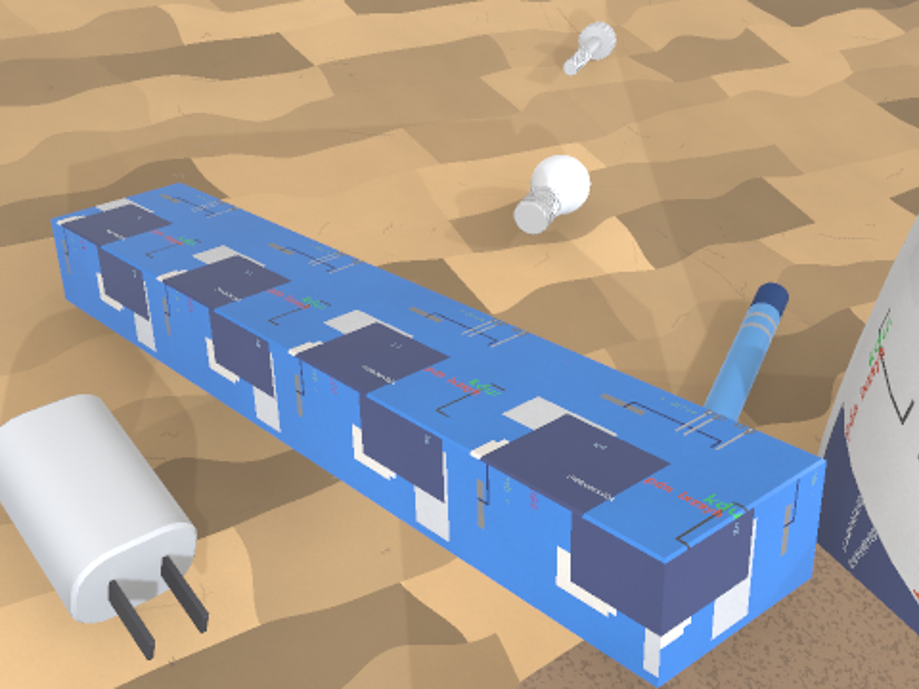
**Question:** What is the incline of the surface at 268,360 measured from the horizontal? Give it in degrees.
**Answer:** 90 deg

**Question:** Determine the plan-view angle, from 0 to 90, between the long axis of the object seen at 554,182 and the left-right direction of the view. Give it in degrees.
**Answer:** 63 deg

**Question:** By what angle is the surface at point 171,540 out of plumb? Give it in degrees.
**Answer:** 1 deg

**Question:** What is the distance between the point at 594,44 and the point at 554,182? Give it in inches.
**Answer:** 4.4 inches

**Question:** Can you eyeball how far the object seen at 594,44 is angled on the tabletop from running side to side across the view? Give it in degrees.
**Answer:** 64 deg

